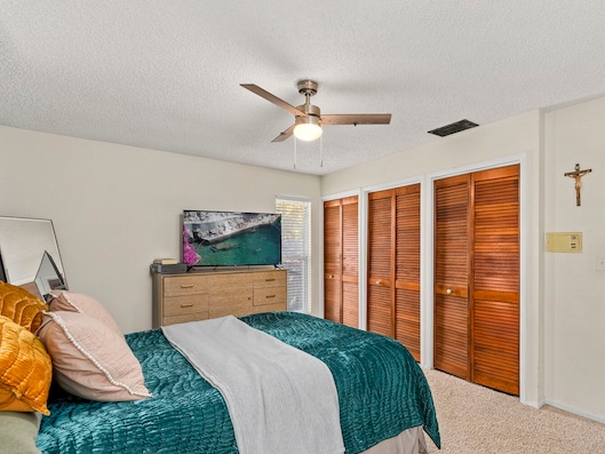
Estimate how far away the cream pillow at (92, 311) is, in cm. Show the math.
Endpoints: (47, 301), (119, 326)
Actual size ≈ 40.0 cm
Size in the image = √((119 − 47)² + (326 − 301)²) = 76 px
Focal length ≈ 350 px
Depth = focal length × actual size ÷ size in the image = 350 × 40.0 ÷ 76 = 184.2 cm
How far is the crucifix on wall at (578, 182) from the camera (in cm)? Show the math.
Endpoints: (589, 168), (576, 206)
Actual size ≈ 31.4 cm
Size in the image = √((589 − 576)² + (206 − 168)²) = 40 px
Depth = focal length × actual size ÷ size in the image = 350 × 31.4 ÷ 40 = 274.8 cm
